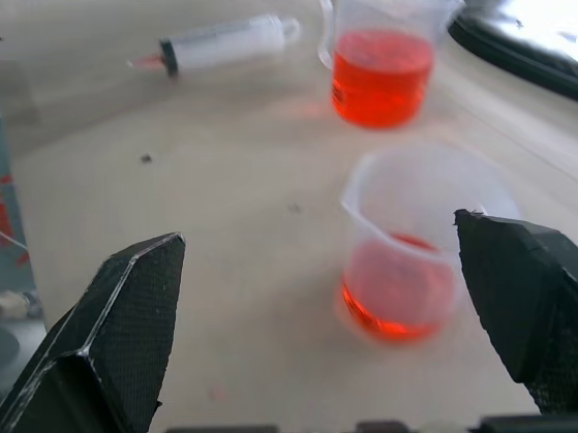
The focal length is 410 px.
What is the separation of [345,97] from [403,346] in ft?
0.702

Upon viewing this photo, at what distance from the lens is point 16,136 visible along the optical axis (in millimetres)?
335

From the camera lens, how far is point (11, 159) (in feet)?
1.040

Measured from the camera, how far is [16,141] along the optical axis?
0.332 m

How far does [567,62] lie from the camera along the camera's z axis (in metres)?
0.390

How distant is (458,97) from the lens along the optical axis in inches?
15.27

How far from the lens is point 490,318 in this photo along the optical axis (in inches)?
3.42

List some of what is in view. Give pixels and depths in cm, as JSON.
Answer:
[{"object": "syringe", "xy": [222, 43], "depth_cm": 41.3}]

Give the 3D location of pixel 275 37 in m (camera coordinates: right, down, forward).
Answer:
(-0.015, -0.191, 0.434)

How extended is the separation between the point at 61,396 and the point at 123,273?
0.072ft

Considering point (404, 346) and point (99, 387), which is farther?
point (404, 346)

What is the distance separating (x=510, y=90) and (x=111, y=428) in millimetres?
439

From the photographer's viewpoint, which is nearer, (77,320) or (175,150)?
(77,320)

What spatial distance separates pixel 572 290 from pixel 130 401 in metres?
0.074

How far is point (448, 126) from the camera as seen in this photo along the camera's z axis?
359 millimetres

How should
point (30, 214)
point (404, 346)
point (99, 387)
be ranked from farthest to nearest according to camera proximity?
point (30, 214)
point (404, 346)
point (99, 387)

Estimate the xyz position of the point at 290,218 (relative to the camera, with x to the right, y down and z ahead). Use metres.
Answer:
(0.000, 0.001, 0.279)

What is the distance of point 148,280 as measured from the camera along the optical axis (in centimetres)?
8.0
